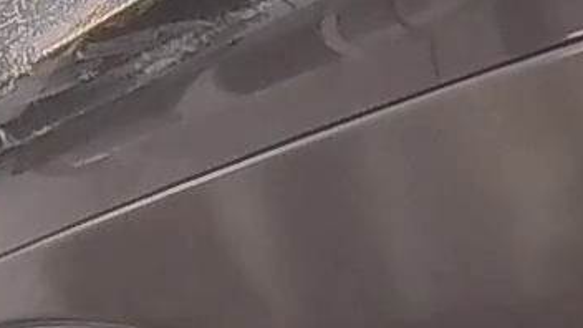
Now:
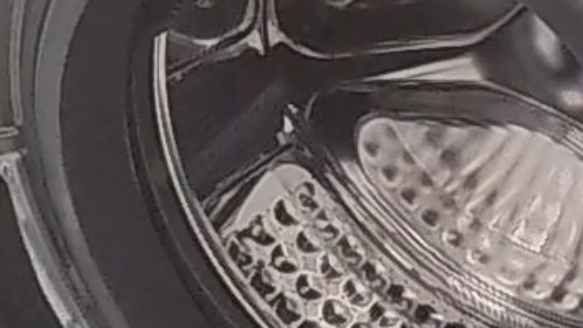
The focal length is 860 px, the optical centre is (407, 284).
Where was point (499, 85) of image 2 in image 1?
out of view
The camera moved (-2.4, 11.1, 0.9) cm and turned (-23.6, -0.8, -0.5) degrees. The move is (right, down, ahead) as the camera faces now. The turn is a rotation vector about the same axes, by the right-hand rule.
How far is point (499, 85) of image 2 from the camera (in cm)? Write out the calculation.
Same point in image 1: out of view, so can't triangulate
Depth ≈ 57.7 cm
